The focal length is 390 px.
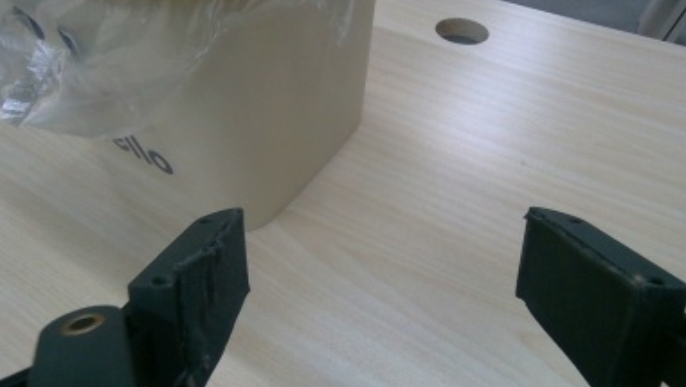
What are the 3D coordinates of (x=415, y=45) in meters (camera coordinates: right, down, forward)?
(0.064, -0.131, 0.349)

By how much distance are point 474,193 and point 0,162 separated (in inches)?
11.96

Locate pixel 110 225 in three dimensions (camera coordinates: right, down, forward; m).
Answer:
(-0.133, 0.019, 0.224)

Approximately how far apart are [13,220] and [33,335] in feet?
0.258

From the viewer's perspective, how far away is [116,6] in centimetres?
11.6

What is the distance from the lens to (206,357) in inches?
2.88

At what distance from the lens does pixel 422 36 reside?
14.17 inches

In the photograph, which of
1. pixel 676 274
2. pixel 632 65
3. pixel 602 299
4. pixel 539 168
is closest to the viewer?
pixel 602 299

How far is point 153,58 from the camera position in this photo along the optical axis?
126 millimetres

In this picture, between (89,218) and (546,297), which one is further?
(89,218)

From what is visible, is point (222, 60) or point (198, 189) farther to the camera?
point (198, 189)

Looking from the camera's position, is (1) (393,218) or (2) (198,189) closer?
(2) (198,189)

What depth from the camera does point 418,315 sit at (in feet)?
0.631

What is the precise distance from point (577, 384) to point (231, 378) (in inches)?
6.14

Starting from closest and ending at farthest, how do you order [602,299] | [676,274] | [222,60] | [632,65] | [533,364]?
[602,299]
[222,60]
[533,364]
[676,274]
[632,65]

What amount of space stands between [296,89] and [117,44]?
74 millimetres

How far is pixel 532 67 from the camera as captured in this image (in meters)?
0.331

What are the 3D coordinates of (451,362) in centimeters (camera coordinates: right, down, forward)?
(5.0, 7.8, 17.8)

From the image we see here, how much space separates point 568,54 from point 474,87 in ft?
0.351

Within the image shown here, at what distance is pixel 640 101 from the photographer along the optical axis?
30.3 cm

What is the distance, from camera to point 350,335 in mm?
186

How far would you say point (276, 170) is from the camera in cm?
20.4
